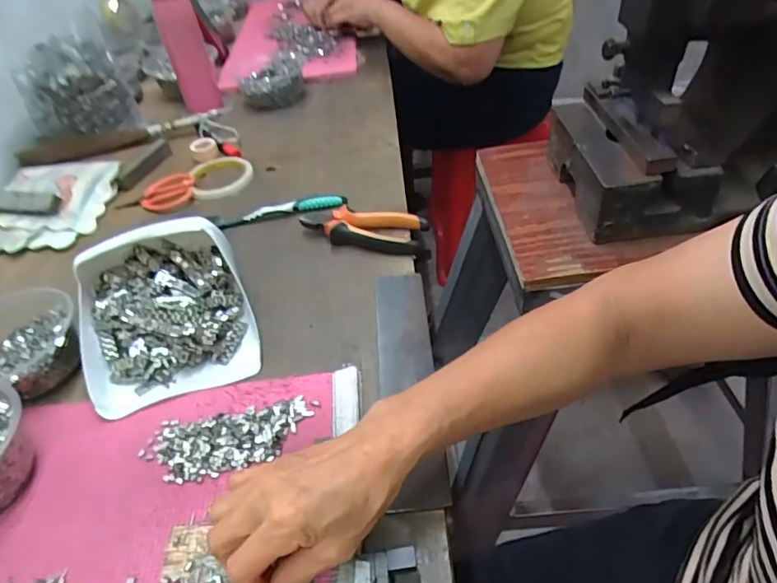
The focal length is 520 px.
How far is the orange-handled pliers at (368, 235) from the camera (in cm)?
60.5
